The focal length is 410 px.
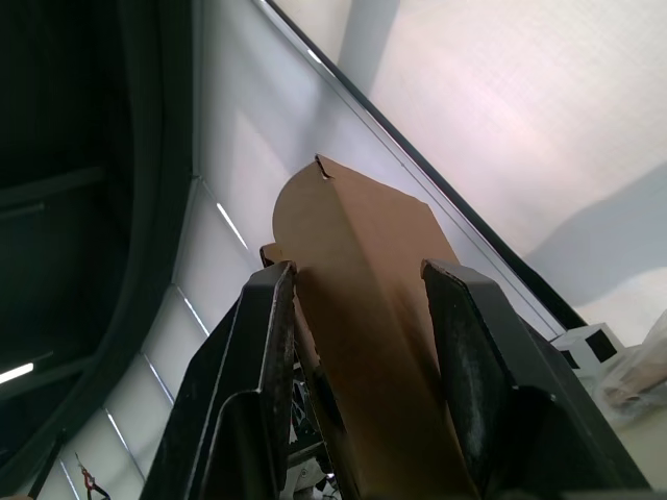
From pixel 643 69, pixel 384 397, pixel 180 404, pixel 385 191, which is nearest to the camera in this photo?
pixel 180 404

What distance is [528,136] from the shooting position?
31.74 inches

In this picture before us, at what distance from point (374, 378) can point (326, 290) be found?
0.078 feet

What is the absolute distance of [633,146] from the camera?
692 mm

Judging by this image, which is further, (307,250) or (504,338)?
(307,250)

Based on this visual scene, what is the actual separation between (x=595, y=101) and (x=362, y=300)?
2.635 ft

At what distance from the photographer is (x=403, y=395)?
8.3cm

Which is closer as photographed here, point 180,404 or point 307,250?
point 180,404

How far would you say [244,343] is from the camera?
6.8 centimetres

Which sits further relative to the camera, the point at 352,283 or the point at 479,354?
the point at 352,283

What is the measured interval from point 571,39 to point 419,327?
79.5 centimetres

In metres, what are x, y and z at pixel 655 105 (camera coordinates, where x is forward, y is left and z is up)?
(0.647, -0.517, 0.224)

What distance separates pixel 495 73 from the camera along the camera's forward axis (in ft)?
2.643

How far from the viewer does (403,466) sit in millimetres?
78

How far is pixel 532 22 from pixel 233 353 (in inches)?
33.67

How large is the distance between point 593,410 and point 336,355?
1.97 inches

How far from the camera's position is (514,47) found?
2.492 feet

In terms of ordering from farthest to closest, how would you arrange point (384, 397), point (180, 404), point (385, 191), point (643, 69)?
point (643, 69)
point (385, 191)
point (384, 397)
point (180, 404)

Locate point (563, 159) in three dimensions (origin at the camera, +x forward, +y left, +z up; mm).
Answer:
(778, -443, 164)

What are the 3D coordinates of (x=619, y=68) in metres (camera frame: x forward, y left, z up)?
(0.656, -0.467, 0.288)

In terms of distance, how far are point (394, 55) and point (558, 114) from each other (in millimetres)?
393

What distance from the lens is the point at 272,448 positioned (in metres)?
0.064

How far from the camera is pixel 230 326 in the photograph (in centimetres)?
7.1
